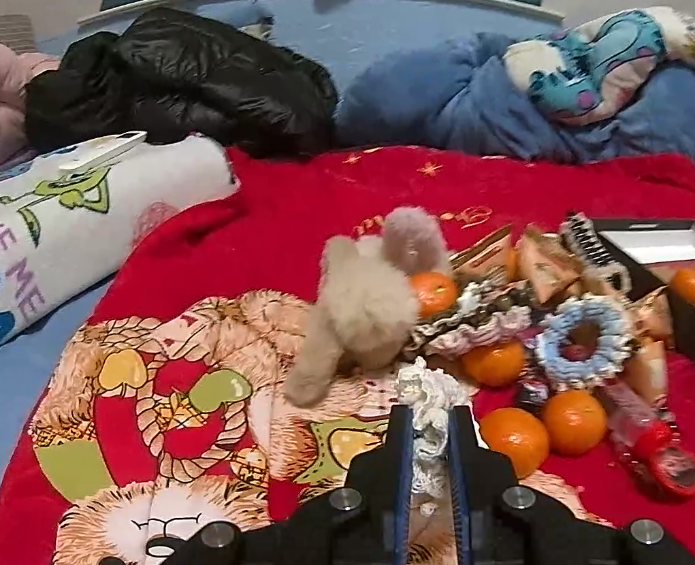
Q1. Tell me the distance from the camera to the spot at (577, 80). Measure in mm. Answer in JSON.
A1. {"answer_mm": 675}

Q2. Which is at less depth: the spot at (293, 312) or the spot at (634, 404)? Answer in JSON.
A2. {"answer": "spot at (634, 404)"}

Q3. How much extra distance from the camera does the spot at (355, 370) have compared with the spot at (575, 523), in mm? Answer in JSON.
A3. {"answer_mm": 201}

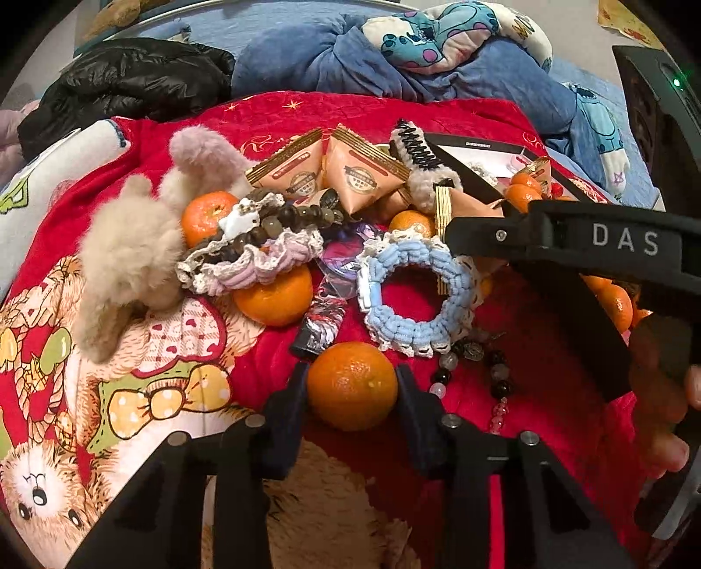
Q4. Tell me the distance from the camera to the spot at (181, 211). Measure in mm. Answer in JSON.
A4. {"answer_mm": 148}

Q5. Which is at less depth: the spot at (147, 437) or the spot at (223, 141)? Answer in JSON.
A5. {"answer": "spot at (147, 437)"}

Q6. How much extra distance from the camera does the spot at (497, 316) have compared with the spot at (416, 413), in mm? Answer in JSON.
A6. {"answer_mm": 69}

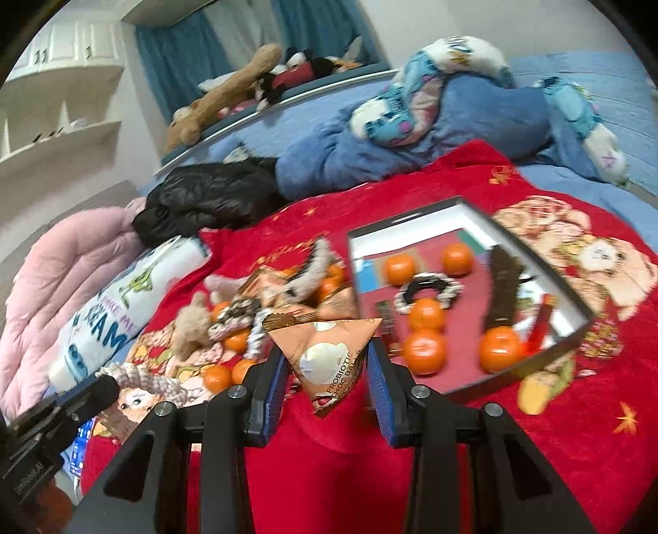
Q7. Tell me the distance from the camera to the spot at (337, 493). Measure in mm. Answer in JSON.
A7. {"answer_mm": 142}

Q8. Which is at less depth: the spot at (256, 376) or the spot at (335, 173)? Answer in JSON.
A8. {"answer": "spot at (256, 376)"}

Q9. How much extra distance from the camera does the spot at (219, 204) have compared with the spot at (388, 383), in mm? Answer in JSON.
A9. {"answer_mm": 682}

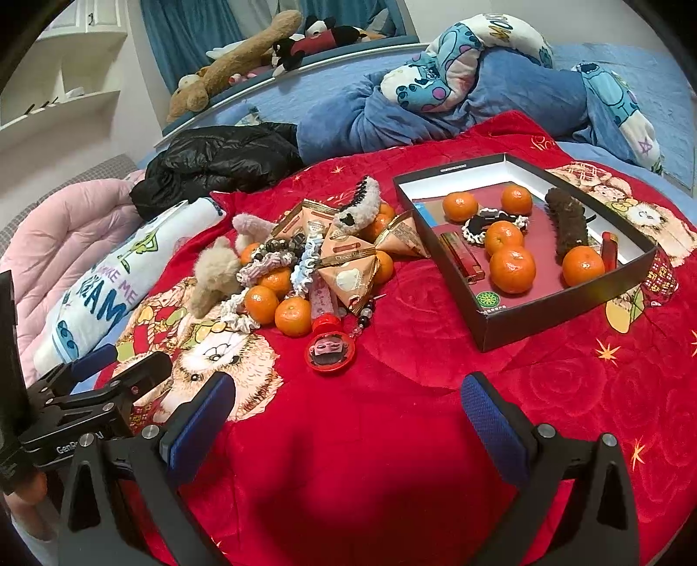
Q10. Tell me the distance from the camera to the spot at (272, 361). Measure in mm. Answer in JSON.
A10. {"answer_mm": 229}

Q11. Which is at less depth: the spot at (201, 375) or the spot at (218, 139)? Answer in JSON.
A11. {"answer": "spot at (201, 375)"}

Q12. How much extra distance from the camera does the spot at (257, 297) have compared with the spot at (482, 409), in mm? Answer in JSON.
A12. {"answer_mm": 169}

